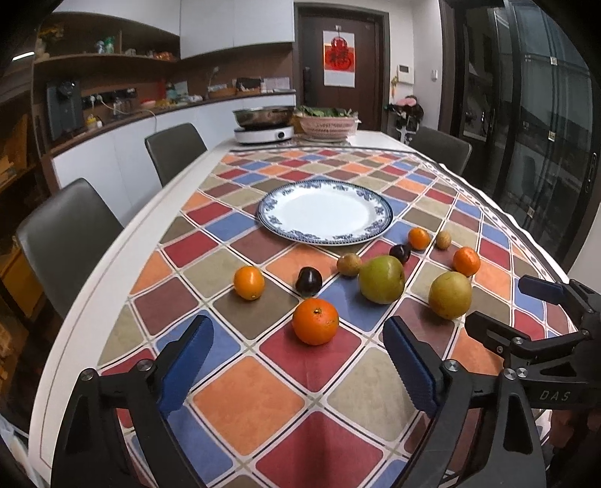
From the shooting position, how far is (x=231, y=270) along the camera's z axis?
26.9 cm

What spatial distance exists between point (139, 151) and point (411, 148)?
1.350 meters

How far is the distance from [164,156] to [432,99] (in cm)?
215.2

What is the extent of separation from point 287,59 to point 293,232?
219.8 cm

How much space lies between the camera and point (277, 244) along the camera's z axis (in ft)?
1.002

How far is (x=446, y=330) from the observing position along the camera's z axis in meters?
0.190

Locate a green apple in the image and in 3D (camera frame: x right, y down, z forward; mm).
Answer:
(381, 279), at (75, 21, 199)

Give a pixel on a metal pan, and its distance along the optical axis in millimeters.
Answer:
(263, 124), 767 millimeters

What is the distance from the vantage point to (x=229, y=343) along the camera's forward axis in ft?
0.631

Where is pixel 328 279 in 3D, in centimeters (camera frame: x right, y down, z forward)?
(3.4, 2.7, 25.4)

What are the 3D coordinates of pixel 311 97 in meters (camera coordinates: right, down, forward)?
(0.136, -1.633, 1.977)

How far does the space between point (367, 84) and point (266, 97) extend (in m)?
1.134

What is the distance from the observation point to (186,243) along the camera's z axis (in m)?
0.314

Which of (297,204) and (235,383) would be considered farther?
(297,204)

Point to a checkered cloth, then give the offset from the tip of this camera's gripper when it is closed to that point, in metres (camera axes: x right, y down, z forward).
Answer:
[262,397], offset (-0.027, 0.076, 0.023)

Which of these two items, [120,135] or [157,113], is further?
[157,113]

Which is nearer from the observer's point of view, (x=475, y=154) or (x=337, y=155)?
(x=337, y=155)

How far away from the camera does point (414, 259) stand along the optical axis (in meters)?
0.276

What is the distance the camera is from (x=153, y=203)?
44.1cm

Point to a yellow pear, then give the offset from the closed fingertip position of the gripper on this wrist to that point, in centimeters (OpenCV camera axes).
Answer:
[449,295], offset (14.2, 0.3, 5.0)

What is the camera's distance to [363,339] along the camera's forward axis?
0.193 meters
